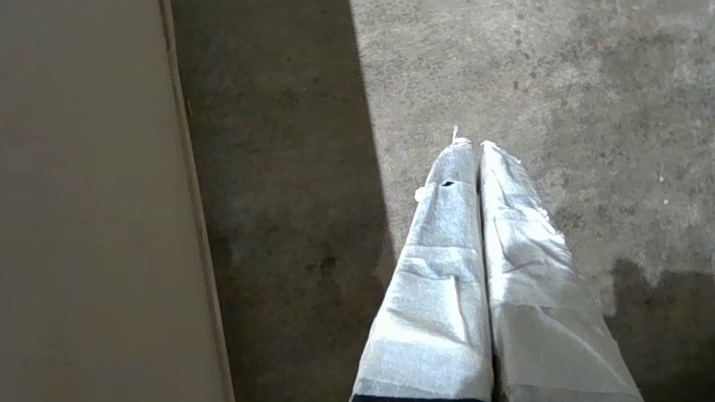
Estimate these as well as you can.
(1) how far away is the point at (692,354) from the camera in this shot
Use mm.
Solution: 535 mm
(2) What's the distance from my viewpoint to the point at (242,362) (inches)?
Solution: 24.0 in
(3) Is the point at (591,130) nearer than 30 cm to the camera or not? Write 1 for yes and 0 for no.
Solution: 0
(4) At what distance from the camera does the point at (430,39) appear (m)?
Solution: 0.571 m
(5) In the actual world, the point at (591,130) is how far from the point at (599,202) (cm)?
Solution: 7.4 cm
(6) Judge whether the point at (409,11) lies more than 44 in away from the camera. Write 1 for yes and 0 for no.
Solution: 0
